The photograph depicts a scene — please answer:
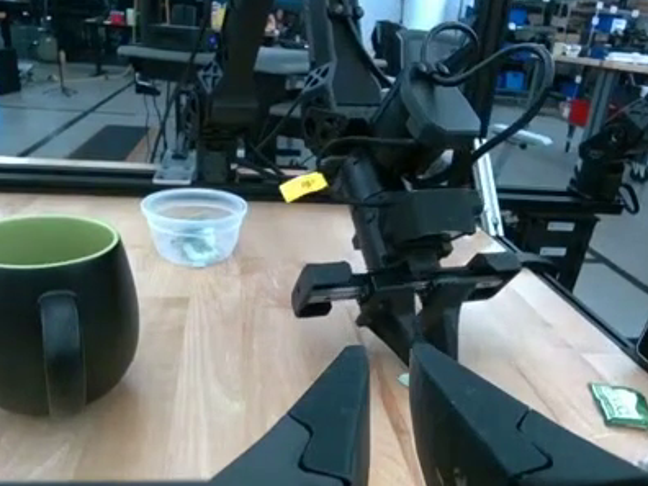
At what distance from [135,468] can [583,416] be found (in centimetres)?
30.5

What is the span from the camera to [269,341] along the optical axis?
43.0cm

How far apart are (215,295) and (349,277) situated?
0.552ft

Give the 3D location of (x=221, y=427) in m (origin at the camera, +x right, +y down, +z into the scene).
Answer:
(-0.065, 0.117, 0.331)

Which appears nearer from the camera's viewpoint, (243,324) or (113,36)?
(243,324)

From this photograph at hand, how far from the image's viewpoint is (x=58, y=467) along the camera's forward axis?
0.291 m

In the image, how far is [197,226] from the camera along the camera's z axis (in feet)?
1.759

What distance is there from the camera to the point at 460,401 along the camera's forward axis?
0.253ft

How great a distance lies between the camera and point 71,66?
4.856m

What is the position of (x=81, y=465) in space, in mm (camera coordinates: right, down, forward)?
(-137, 125, 293)

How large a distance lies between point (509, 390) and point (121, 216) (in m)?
0.497

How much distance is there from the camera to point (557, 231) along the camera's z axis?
878mm

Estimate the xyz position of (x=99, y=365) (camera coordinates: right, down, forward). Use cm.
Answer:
(-13.4, 7.3, 31.4)

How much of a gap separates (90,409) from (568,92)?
495.1cm

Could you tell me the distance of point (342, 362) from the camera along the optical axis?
96mm

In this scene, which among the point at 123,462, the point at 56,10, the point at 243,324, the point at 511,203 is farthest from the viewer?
the point at 56,10

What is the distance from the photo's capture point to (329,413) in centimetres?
7.4

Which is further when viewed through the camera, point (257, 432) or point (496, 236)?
point (496, 236)

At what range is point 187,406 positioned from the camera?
34.7 centimetres

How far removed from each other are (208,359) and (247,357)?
0.029 metres

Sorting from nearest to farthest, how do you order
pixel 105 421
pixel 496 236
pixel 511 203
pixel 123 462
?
pixel 123 462
pixel 105 421
pixel 496 236
pixel 511 203

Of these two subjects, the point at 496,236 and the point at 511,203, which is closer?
the point at 496,236

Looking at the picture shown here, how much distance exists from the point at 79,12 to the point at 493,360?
525.0cm
